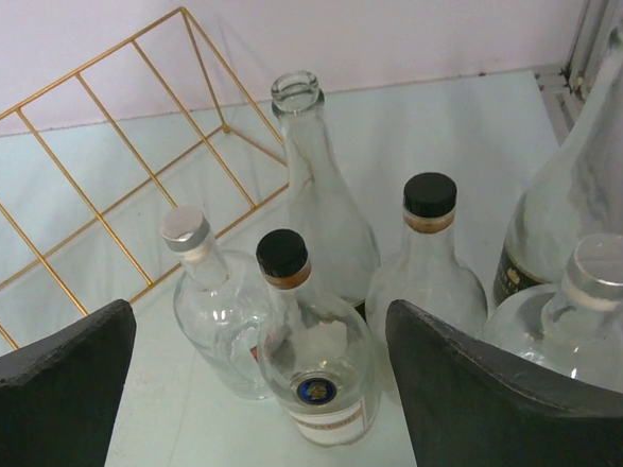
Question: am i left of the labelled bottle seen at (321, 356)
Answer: yes

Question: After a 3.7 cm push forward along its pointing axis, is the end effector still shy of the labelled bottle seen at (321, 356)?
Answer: yes

